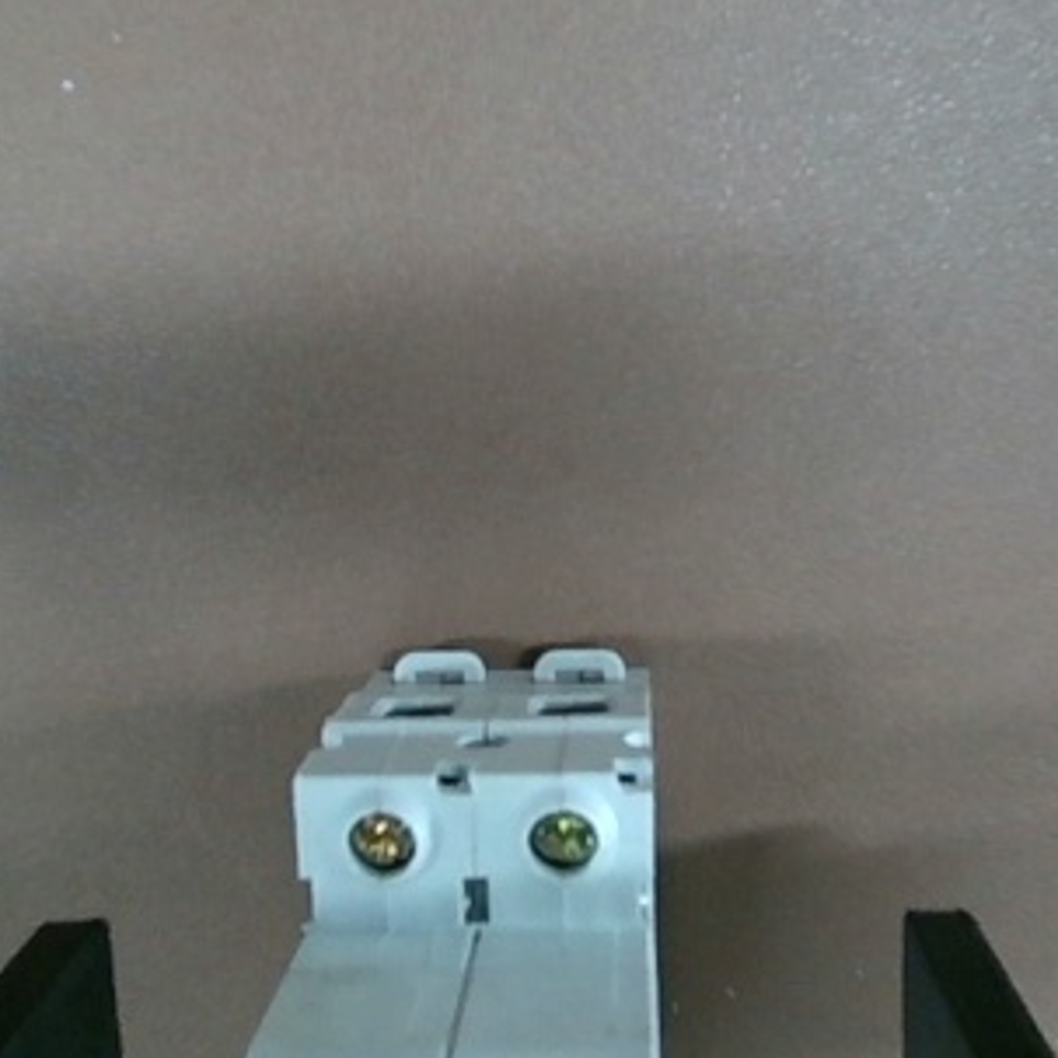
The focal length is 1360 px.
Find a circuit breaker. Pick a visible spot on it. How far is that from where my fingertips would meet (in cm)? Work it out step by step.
Where the fingertips would meet: pixel (509, 941), depth ≈ 16.4 cm
Circuit breaker: pixel (476, 1003), depth ≈ 12.3 cm
Ahead = object depth − fingertip depth = 12.3 − 16.4 = -4.1 cm
Right of the fingertips ≈ 0.0 cm
Down from the fingertips ≈ -0.9 cm
Straight-line distance = √(ahead² + right² + down²) = √((-4.1)² + 0.0² + (-0.9)²) = 4.2 cm
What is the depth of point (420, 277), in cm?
16.8
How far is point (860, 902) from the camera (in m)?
0.178
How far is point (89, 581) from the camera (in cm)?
17.5
